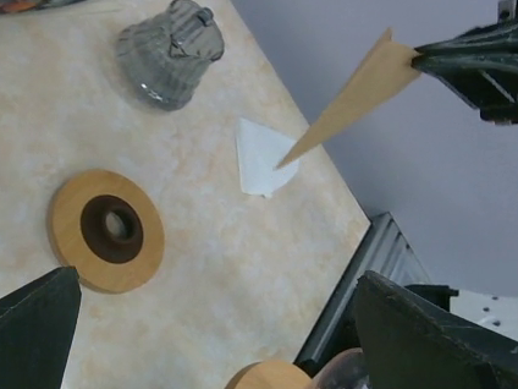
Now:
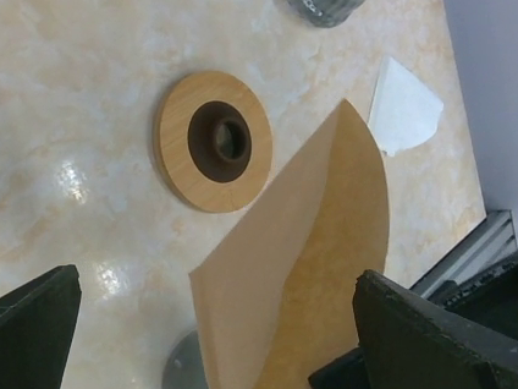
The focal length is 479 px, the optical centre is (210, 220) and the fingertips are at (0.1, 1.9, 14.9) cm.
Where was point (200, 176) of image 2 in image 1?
[103, 263]
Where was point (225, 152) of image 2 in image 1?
[119, 236]
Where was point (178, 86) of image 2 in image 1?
[61, 192]
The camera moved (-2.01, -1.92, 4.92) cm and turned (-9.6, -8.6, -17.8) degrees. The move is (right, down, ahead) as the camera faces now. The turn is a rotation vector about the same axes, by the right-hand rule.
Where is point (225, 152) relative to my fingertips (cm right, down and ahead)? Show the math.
Same point in image 1: (119, 236)
Lens distortion: small
With the camera's turn undone = (119, 236) rotated by (9.6, 8.6, 17.8) degrees = (202, 139)
Disparity in x = 202 - 225 = -23 px
Pixels from centre = 202 - 210 = -8 px
Depth = (focal length * move right - pixels from centre * move ahead) / disparity = (479 * (-2.01) - (-8) * 4.92) / (-23) = (-962.79 - (-39.36)) / (-23) = -923.43 / (-23) = 40.1 cm
Right of the camera = (x - centre x) * depth / focal length = (225 - 210) * 40.1 / 479 = 1.3 cm
Down from the camera = (y - centre y) * depth / focal length = (152 - 220) * 40.1 / 479 = -5.7 cm
Offset = (right, down, depth) - fingertips = (1.3, -5.7, 40.1) - (0.1, 1.9, 14.9) = (1.2, -7.6, 25.2) cm
Would the fingertips close on that exact spot? no
